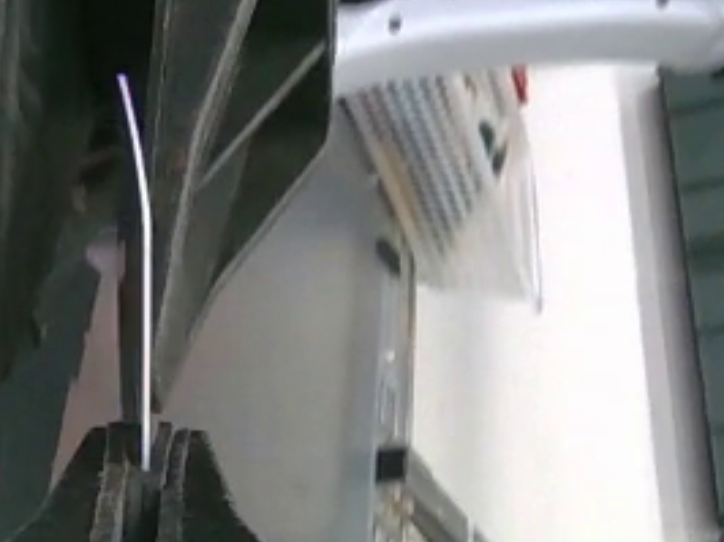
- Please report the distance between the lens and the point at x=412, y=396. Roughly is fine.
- About 100 cm.
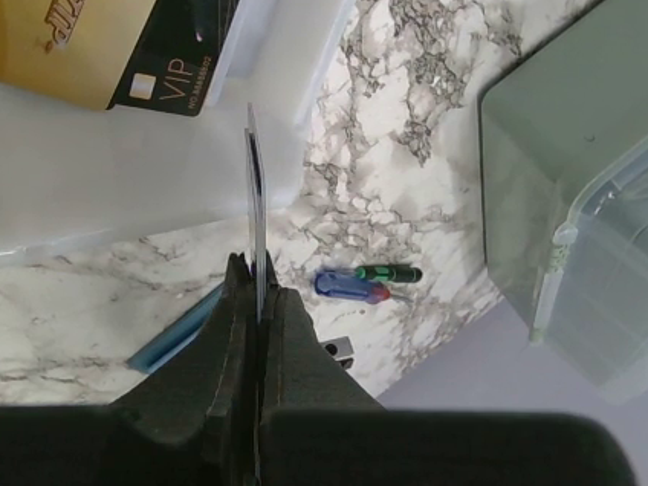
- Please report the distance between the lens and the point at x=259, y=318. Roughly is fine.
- About 11 cm.
